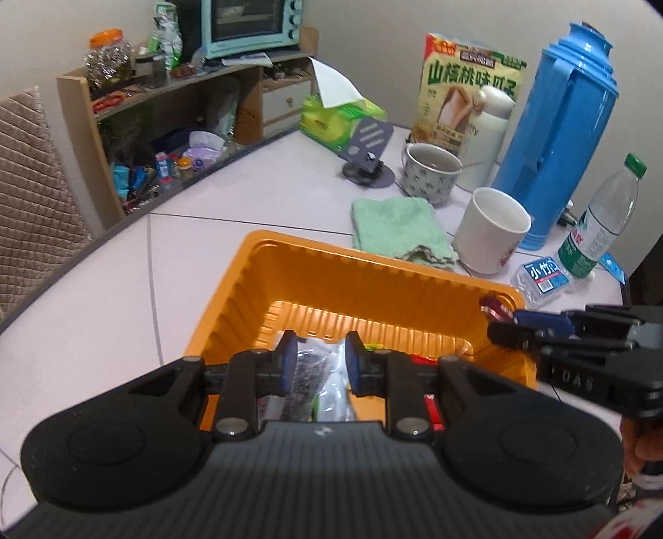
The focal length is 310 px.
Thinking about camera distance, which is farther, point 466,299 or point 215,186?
point 215,186

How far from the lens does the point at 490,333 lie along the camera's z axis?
0.202 metres

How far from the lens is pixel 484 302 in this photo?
21.0 centimetres

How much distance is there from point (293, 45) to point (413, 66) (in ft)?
1.616

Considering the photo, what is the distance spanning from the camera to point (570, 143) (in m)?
0.282

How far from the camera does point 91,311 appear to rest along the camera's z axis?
0.274 metres

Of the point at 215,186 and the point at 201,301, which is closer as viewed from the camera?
the point at 201,301

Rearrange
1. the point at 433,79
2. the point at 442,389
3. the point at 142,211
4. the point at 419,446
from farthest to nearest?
the point at 433,79
the point at 142,211
the point at 442,389
the point at 419,446

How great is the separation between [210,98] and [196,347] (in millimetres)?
1146

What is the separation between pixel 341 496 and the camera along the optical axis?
4.1 centimetres

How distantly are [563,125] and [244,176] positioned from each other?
0.470 meters

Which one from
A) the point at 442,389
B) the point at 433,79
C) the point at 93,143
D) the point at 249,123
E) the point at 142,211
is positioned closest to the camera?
the point at 442,389

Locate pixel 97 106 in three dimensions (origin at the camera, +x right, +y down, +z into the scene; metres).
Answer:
(-0.576, -0.396, 0.556)

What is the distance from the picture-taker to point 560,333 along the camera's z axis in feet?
0.536

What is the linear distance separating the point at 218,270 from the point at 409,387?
11.54 inches

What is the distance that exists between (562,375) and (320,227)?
325 millimetres

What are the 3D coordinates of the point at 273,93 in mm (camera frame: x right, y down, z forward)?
(-180, -616, 1009)

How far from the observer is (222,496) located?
39 mm

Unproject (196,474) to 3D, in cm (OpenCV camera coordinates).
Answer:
(-2.3, 3.9, 4.4)

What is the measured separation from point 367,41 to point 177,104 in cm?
78.8

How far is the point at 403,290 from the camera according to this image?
0.278 m

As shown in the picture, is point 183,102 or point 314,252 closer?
point 314,252

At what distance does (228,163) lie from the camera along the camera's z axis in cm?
48.6
